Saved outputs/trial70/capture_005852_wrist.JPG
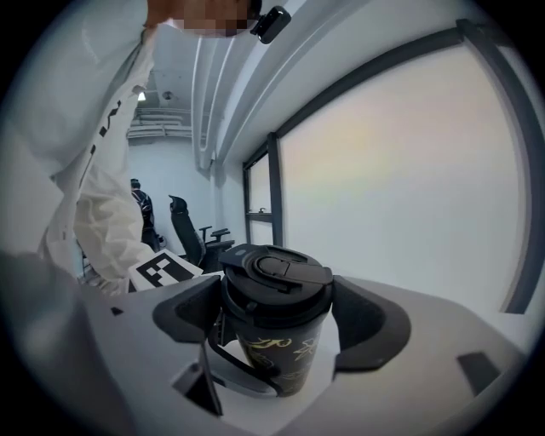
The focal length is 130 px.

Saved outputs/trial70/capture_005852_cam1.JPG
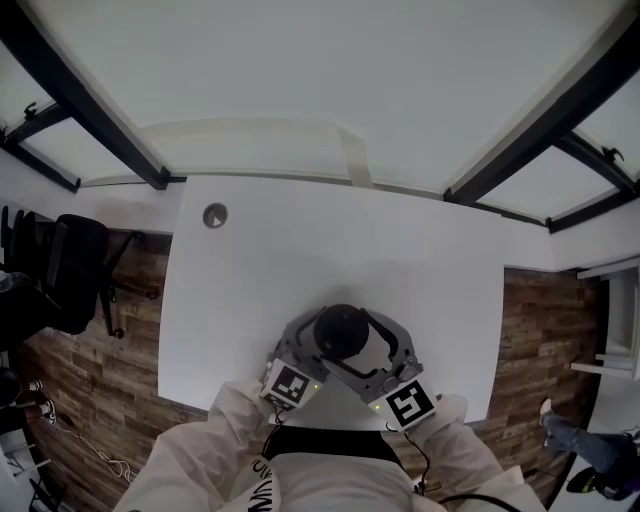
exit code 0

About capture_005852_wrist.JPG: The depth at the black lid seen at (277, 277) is 0.09 m.
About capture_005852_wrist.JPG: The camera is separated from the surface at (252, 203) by 2.13 m.
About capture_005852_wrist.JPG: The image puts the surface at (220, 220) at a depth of 2.62 m.
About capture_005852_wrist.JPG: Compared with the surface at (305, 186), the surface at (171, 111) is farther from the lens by 0.63 m.
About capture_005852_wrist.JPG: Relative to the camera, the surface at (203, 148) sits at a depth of 2.03 m.
